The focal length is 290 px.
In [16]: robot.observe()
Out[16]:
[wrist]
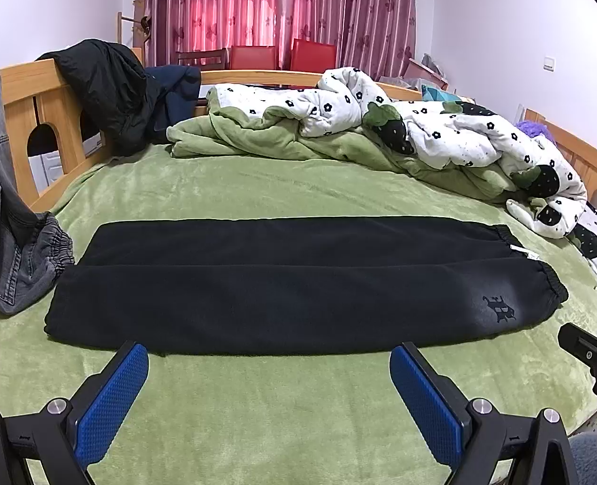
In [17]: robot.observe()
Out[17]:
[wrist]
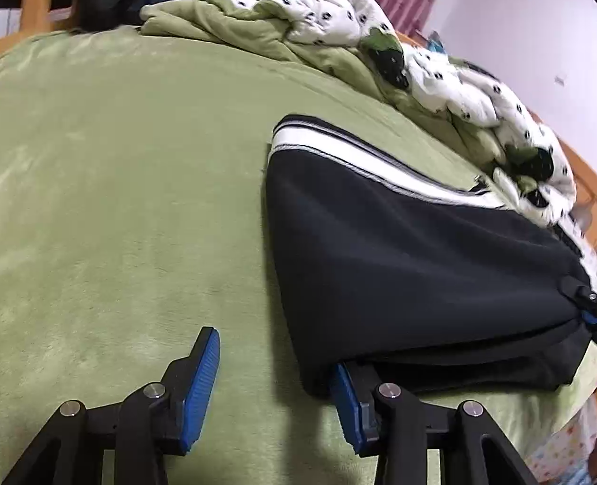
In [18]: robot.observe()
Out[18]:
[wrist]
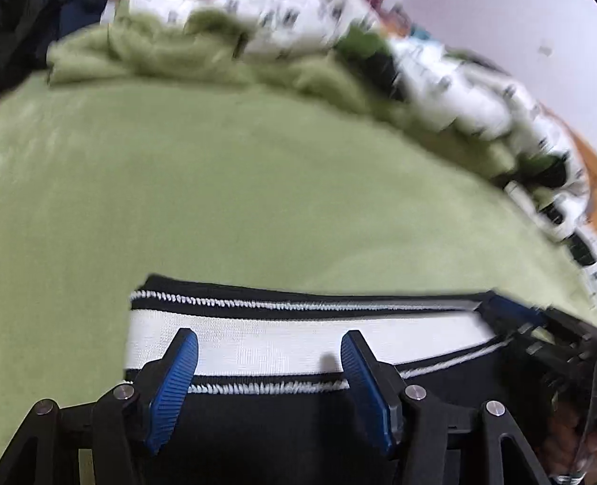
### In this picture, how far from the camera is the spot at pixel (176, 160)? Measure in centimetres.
28.0

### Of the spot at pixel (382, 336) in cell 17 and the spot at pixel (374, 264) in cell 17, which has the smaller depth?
spot at pixel (382, 336) in cell 17

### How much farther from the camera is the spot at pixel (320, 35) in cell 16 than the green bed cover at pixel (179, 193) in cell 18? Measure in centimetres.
171.8

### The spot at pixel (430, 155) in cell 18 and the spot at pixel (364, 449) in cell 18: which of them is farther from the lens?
spot at pixel (430, 155) in cell 18

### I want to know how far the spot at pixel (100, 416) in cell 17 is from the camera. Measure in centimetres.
5.7

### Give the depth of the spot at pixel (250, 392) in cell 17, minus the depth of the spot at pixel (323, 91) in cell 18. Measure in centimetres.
-42.7

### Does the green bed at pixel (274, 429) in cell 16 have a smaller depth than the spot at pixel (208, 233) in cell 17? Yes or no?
no

